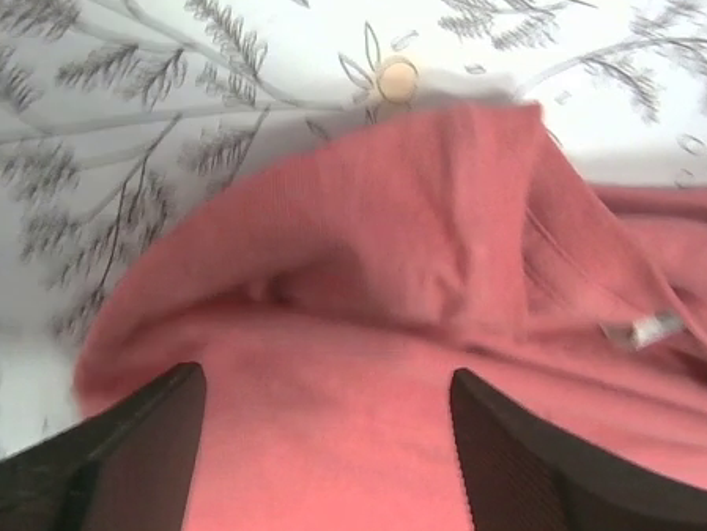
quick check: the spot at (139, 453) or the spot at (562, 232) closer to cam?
the spot at (139, 453)
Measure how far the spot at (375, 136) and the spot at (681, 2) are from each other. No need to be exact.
approx. 10 cm
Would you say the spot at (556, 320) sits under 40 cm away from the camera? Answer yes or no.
yes
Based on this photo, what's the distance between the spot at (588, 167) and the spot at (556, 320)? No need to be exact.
approx. 5 cm
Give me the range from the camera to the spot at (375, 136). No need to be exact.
approx. 14 cm
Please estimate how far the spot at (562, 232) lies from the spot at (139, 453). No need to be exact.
approx. 12 cm
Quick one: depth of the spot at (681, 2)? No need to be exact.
approx. 17 cm
